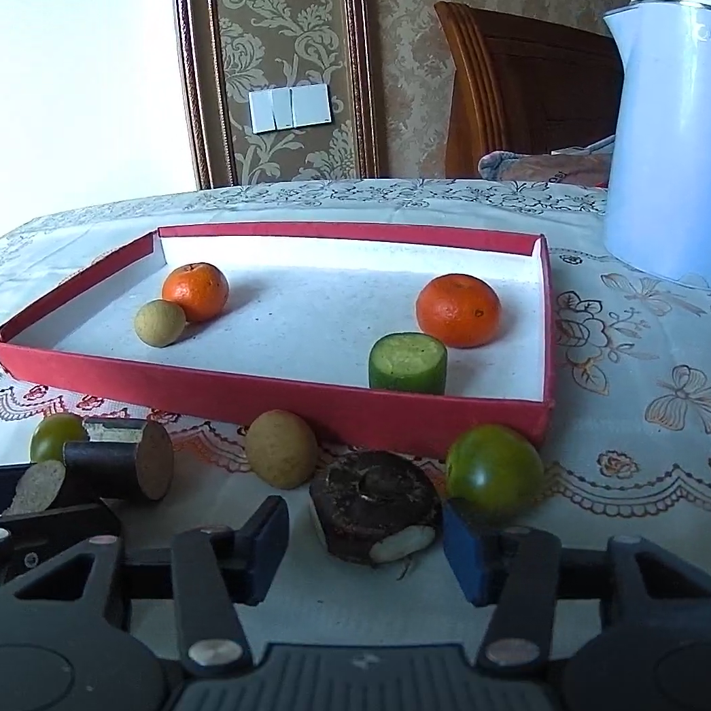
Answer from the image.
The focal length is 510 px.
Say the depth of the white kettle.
0.306 m
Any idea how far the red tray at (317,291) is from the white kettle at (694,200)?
0.293 m
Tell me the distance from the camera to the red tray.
0.337 m
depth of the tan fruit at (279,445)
0.186 m
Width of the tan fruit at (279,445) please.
0.029 m
